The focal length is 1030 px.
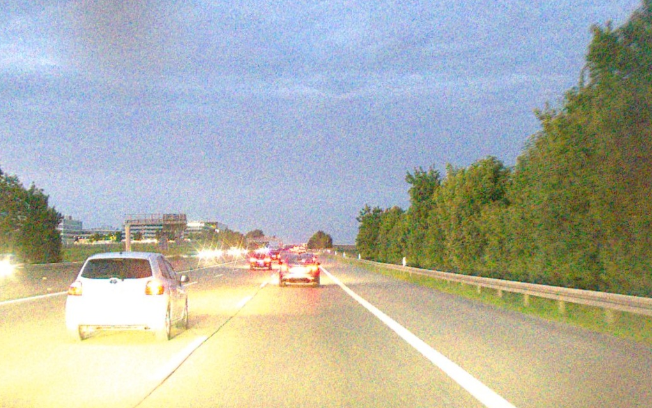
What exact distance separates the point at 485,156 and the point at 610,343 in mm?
40559

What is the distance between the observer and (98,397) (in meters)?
10.9

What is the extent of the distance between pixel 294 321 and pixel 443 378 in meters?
11.0

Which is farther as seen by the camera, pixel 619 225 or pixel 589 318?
pixel 619 225

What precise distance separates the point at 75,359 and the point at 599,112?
66.7 ft

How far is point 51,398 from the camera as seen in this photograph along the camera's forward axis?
11.0 metres

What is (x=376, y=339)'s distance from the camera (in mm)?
18868

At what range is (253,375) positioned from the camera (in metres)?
13.1

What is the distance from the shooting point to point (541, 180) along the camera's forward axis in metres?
38.3

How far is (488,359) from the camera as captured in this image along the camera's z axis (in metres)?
15.1

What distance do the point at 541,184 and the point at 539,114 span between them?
12.5ft

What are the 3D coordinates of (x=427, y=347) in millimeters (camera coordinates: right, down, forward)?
(1684, 2284, 17109)

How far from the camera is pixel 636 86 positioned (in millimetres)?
30820

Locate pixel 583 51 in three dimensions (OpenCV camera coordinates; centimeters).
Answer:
(762, -428, 3067)

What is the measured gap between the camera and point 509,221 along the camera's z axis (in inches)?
1871

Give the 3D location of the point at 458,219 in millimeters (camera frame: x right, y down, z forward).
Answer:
(7416, 811, 57633)

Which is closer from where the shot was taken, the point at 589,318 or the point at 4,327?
the point at 4,327

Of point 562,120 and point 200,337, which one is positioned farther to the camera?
point 562,120

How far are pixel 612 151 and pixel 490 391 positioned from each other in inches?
786

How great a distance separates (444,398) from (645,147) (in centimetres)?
1991

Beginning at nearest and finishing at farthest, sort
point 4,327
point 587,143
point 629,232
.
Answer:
1. point 4,327
2. point 629,232
3. point 587,143

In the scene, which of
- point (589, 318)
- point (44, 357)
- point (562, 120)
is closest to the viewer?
point (44, 357)

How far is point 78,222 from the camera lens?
16.2m
